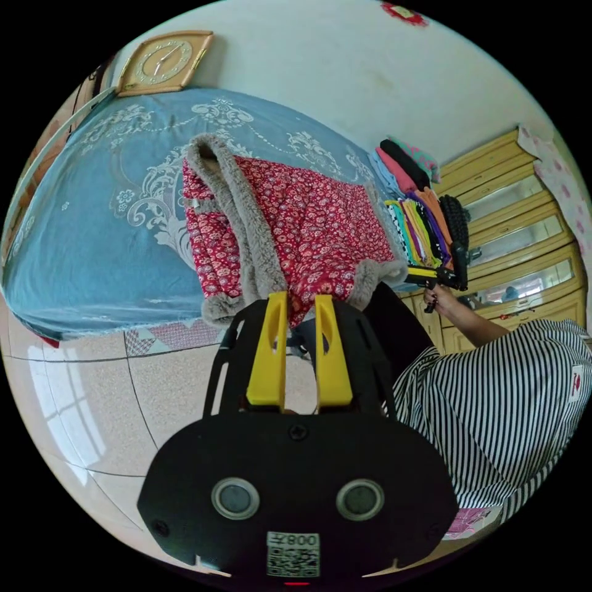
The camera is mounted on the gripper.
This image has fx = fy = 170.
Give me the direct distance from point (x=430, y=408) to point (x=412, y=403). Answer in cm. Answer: 3.8 centimetres
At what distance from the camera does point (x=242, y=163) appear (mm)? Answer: 277 millimetres
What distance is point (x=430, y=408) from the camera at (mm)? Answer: 228 millimetres
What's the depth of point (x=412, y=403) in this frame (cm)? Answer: 25.5 centimetres
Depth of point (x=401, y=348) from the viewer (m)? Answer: 0.426 metres
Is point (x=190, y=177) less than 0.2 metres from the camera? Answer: No
